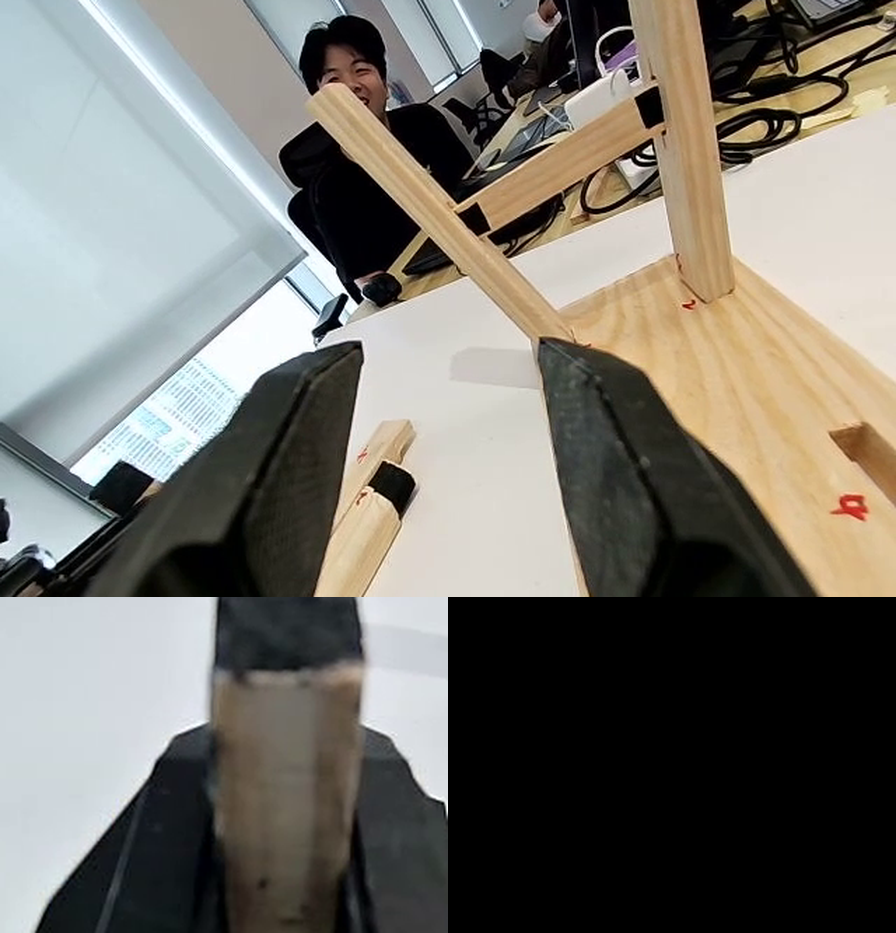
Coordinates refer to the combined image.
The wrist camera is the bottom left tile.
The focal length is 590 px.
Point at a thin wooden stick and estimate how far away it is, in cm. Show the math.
Pixel: (282, 801)
Edges: (217, 831), (352, 837)
Apparent span = √((352 - 217)² + (837 - 831)²) = 135 px
True span ≈ 1.4 cm
Distance from the camera = focal length · true span / apparent span = 590 · 1.4 / 135 = 6.1 cm
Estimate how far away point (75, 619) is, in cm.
29.5
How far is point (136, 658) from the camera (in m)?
0.274
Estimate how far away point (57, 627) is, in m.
0.288
